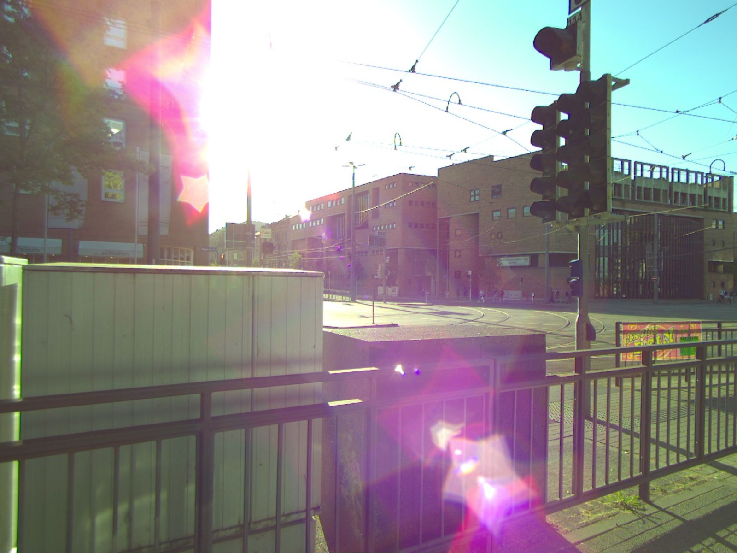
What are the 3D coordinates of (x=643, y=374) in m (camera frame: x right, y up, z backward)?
(4.84, -1.67, -8.08)

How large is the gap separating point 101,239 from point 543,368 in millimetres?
24261

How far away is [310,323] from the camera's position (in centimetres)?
1769

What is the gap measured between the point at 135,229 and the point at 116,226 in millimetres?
4733

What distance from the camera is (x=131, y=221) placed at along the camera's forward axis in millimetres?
21196

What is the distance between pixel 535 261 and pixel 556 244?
3426 mm

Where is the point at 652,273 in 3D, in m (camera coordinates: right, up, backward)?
(36.07, 0.34, -58.46)

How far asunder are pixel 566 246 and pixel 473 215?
15.8 metres

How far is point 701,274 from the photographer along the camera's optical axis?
75306 mm

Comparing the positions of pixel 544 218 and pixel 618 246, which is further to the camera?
pixel 618 246

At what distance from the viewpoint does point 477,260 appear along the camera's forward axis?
62363mm

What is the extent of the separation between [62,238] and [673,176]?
3252 inches

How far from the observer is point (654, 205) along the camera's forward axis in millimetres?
70925

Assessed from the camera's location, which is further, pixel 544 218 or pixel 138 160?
pixel 138 160

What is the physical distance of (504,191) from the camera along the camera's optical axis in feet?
223

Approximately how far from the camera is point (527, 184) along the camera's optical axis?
538 cm

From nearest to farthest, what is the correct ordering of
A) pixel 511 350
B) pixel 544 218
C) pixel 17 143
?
pixel 544 218
pixel 511 350
pixel 17 143

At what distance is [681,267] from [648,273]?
1464 centimetres

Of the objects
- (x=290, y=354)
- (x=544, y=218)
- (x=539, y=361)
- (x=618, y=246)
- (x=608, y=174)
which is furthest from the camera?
(x=618, y=246)

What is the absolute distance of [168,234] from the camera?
26.3 meters

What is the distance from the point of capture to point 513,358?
9801 mm

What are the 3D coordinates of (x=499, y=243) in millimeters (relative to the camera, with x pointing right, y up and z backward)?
(19541, 4809, -68427)
